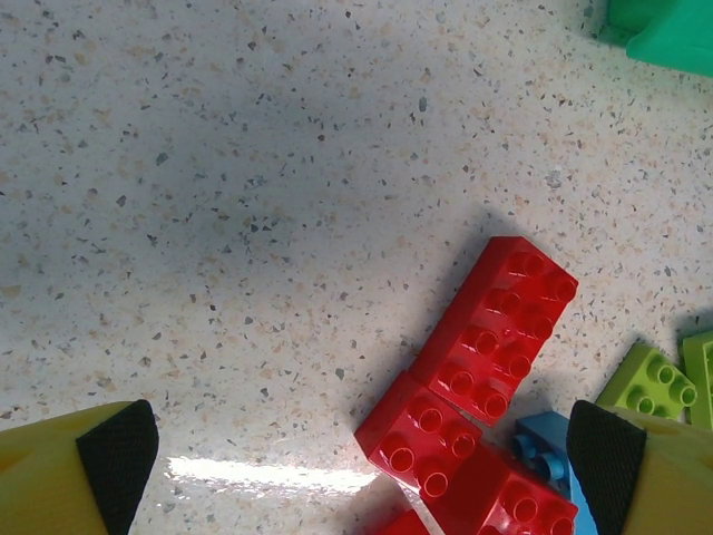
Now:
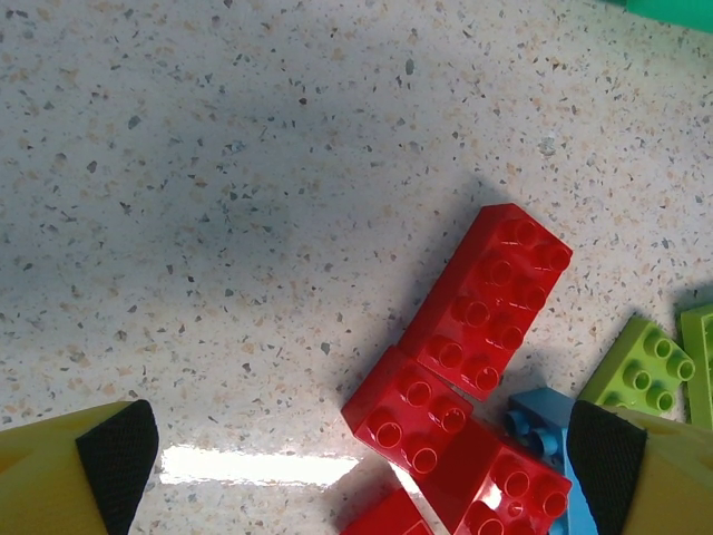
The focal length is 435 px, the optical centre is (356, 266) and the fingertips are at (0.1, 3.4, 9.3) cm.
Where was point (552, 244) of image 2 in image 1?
[558, 275]
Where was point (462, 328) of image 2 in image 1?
[473, 356]
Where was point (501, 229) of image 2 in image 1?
[510, 260]
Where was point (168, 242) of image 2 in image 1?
[192, 272]
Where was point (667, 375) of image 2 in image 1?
[670, 400]
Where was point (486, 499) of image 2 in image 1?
[495, 523]
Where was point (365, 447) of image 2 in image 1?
[378, 470]
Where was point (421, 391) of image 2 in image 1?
[433, 418]
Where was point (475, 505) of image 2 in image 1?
[484, 529]
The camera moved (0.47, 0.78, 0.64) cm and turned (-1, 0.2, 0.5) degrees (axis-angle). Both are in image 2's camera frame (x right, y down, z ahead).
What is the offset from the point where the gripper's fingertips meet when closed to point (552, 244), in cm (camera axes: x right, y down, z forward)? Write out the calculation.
Same point in image 1: (558, 275)
Lens distortion: small
With the camera's turn undone = (558, 275) rotated by (1, -0.2, -0.5) degrees = (556, 266)
Parallax in y = 266 - 244 = 22 px
Pixels from centre = 266 - 266 = 0 px
Depth = (focal length * move down - pixels from centre * move ahead) / parallax = (435 * 0.78 - 0 * 0.64) / 22 = (339.3 - 0) / 22 = 339.3 / 22 = 15.4 cm
Right of the camera = (x - centre x) * depth / focal length = (552 - 356) * 15.4 / 435 = 6.9 cm
Down from the camera = (y - centre y) * depth / focal length = (244 - 266) * 15.4 / 435 = -0.8 cm
Offset = (right, down, depth) - fingertips = (6.9, -0.8, 15.4) - (0.1, 3.4, 9.3) = (6.8, -4.2, 6.1) cm
Would the fingertips close on that exact spot? no
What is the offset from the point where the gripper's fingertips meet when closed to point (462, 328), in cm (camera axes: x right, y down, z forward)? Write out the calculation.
Same point in image 1: (473, 356)
Lens distortion: small
With the camera's turn undone = (473, 356) rotated by (1, -0.2, -0.5) degrees = (472, 347)
Parallax in y = 347 - 328 = 19 px
Pixels from centre = 347 - 266 = 81 px
Depth = (focal length * move down - pixels from centre * move ahead) / parallax = (435 * 0.78 - 81 * 0.64) / 19 = (339.3 - 51.84) / 19 = 287.46 / 19 = 15.1 cm
Right of the camera = (x - centre x) * depth / focal length = (462 - 356) * 15.1 / 435 = 3.7 cm
Down from the camera = (y - centre y) * depth / focal length = (328 - 266) * 15.1 / 435 = 2.2 cm
Offset = (right, down, depth) - fingertips = (3.7, 2.2, 15.1) - (0.1, 3.4, 9.3) = (3.6, -1.2, 5.8) cm
Would the fingertips close on that exact spot? no
